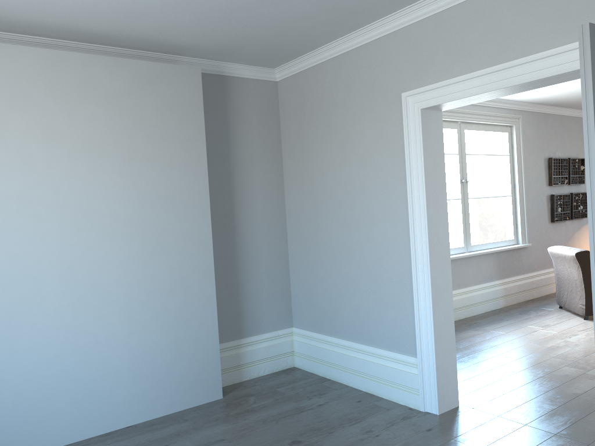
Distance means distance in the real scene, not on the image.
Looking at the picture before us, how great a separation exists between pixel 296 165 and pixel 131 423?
2454 millimetres

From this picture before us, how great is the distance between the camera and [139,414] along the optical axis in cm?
367

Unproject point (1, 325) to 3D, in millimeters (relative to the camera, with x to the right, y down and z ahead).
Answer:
(-1828, 654, 3181)

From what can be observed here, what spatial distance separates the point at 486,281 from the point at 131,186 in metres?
4.79

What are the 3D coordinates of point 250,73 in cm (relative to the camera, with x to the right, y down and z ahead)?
(-42, -130, 458)

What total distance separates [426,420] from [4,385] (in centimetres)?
269

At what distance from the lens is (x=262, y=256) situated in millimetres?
4641

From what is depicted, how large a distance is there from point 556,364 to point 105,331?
3645mm

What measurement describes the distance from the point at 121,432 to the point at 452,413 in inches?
88.8

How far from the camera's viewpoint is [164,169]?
12.6 feet

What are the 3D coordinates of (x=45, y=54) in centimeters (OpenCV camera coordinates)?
(-164, -108, 336)

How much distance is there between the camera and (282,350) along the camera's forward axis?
4697 mm

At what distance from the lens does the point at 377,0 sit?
3272 mm

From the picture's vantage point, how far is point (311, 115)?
4.42 meters

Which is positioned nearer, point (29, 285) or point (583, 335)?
point (29, 285)

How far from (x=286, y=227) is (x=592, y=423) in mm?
2784

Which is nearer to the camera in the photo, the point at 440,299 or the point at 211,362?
the point at 440,299

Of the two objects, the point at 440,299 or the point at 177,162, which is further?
the point at 177,162

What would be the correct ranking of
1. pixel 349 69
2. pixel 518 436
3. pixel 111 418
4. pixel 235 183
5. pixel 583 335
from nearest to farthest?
1. pixel 518 436
2. pixel 111 418
3. pixel 349 69
4. pixel 235 183
5. pixel 583 335

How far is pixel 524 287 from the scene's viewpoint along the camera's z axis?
23.3ft

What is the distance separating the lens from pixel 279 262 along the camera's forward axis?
4754mm

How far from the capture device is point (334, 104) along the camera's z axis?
4.16m

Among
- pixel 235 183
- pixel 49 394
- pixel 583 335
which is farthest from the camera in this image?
pixel 583 335
